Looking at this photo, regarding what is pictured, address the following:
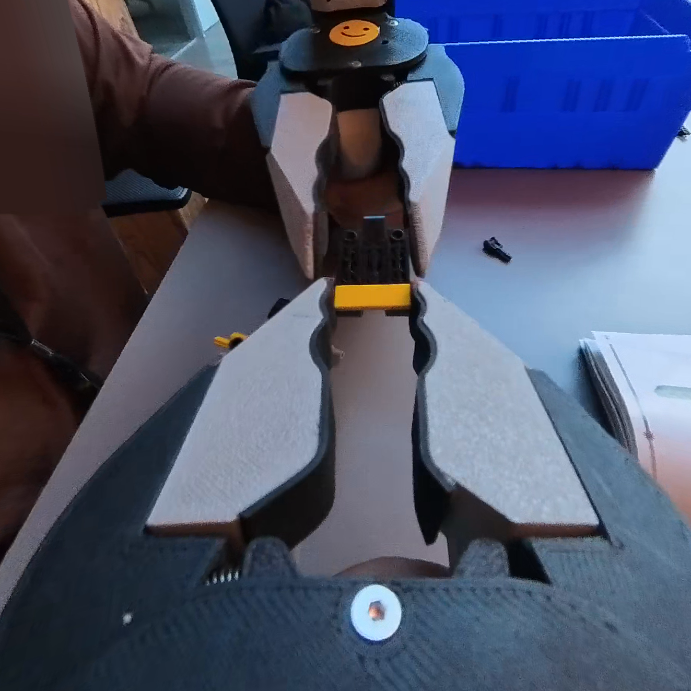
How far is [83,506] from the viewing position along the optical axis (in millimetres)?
70

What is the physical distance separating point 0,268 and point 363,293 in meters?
0.257

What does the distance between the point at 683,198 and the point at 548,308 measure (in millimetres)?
179

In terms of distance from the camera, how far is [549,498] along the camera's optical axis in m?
0.066

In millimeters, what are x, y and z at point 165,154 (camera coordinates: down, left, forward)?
(-169, 155, 371)

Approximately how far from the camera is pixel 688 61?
0.266 m

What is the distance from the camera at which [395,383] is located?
23.1 centimetres

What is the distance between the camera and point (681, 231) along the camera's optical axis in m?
0.283

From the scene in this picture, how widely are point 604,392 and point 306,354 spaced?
164 mm

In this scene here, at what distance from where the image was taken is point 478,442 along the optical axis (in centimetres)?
7.6

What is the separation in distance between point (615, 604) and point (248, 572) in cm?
4.8

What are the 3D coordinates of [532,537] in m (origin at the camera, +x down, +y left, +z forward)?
(0.028, -0.028, 0.062)

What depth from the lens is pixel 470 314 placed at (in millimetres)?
257

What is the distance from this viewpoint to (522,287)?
267 mm

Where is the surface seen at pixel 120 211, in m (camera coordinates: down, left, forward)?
(-0.153, 0.249, 0.484)

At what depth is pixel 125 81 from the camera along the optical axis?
1.163 ft
